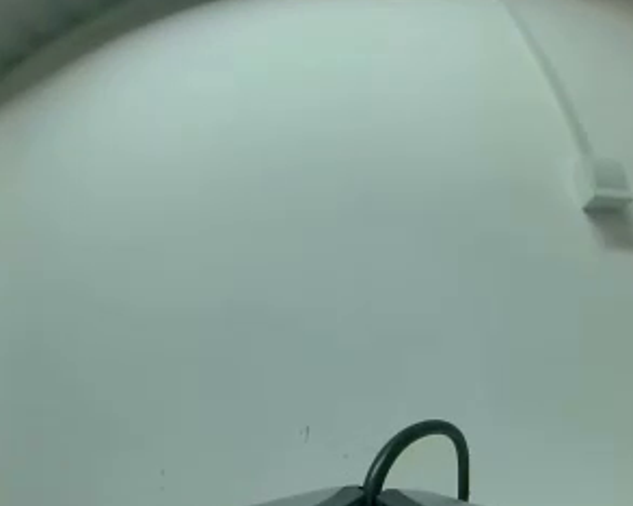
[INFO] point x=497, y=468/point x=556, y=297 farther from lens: Point x=556, y=297.
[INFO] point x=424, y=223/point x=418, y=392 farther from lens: Point x=424, y=223.
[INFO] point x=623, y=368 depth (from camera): 33.7 centimeters.
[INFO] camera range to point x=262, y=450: 41.2 centimeters.
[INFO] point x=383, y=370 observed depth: 42.0 centimeters.
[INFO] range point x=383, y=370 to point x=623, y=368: 37.5 centimeters.
